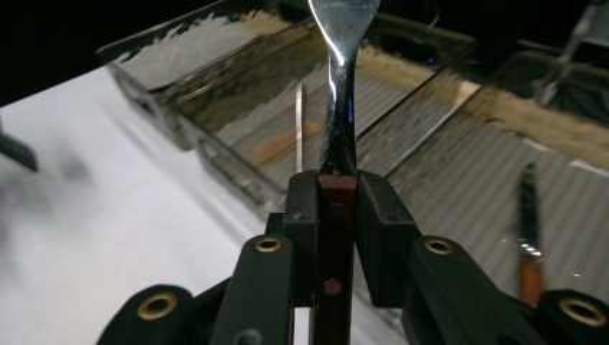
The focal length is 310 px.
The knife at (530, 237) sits 23.9 centimeters from the camera.
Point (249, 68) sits 31.4 centimeters from the camera.
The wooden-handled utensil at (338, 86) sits 10.5 centimeters from the camera.
